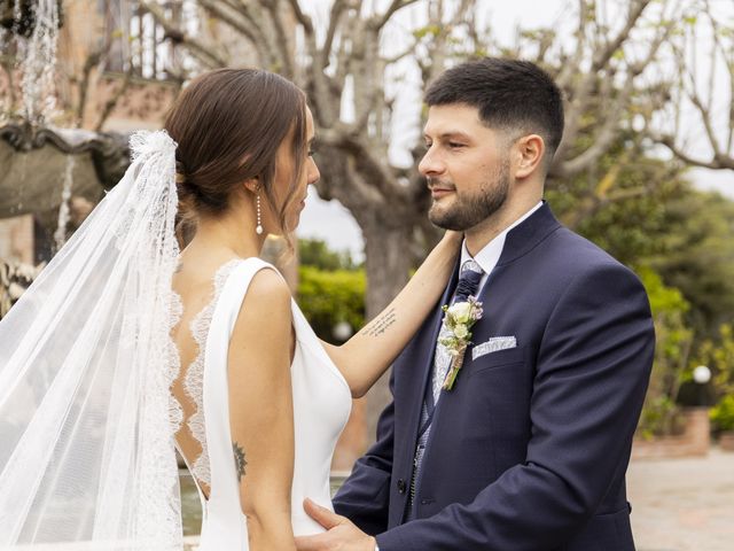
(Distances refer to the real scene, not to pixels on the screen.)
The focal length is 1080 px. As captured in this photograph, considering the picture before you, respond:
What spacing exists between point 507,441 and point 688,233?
1108 inches

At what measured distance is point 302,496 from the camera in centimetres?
253

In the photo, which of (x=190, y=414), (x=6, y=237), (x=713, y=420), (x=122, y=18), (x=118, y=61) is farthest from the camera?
(x=713, y=420)

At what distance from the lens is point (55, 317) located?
2.49 m

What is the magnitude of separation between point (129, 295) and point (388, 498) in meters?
0.97

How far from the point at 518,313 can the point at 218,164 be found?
2.54ft

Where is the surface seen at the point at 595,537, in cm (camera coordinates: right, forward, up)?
(52, 246, -60)

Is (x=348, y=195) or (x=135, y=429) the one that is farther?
(x=348, y=195)

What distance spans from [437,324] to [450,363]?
0.23 metres

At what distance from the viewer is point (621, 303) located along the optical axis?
2410 mm

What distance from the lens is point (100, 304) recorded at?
2477 millimetres

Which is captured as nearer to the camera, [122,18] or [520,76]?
[520,76]

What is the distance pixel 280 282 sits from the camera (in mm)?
2367

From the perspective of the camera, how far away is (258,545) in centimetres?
234

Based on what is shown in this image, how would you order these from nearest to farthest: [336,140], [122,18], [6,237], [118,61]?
[6,237]
[336,140]
[122,18]
[118,61]

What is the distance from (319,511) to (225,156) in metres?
0.84

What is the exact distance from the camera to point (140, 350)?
2.44 m

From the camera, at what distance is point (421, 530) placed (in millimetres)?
2365

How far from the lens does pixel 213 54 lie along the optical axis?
11078mm

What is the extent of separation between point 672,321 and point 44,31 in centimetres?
1626

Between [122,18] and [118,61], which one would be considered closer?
[122,18]

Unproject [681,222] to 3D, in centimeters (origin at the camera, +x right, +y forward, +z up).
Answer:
(850, 2916, 144)

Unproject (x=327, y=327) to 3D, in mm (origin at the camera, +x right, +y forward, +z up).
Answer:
(-646, 17625, -851)
